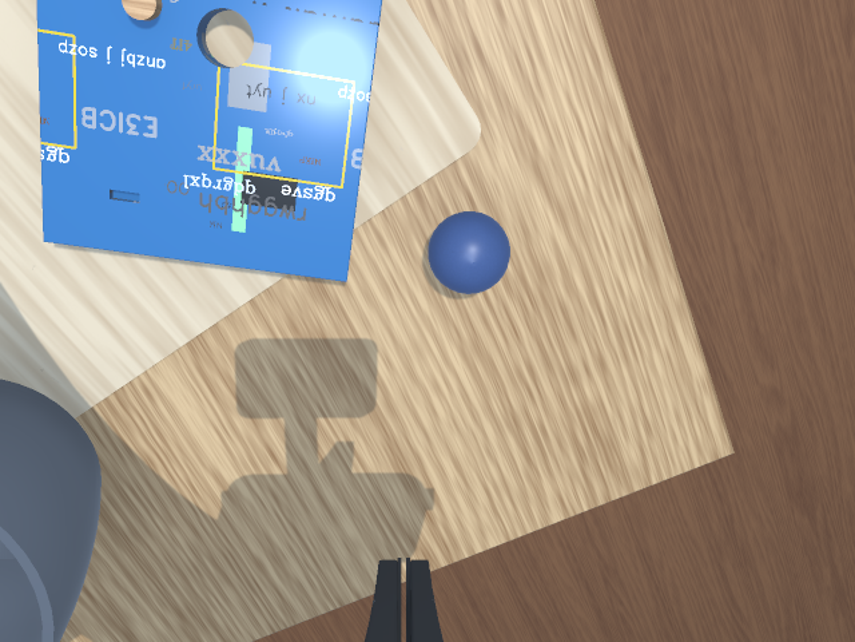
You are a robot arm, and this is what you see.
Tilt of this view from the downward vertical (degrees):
21 deg
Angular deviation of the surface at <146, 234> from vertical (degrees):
90 deg
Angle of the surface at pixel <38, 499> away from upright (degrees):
4 deg
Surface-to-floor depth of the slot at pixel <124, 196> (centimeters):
0.4 cm
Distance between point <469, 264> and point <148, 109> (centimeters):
15.7 cm
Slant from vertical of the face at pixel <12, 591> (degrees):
14 deg
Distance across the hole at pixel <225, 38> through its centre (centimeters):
2.4 cm
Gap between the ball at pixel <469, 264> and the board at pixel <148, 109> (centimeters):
3.7 cm
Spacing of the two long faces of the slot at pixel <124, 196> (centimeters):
0.4 cm
